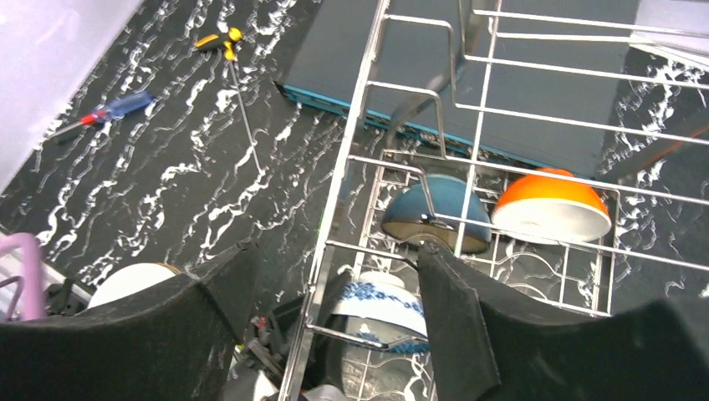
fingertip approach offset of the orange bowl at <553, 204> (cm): 16.0
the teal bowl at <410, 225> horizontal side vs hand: right
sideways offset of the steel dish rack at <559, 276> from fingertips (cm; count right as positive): 27.9
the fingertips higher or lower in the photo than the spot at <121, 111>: lower
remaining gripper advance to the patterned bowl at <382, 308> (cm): 4.6
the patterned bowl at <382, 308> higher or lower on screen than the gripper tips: lower
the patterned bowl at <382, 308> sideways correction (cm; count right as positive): 3.1
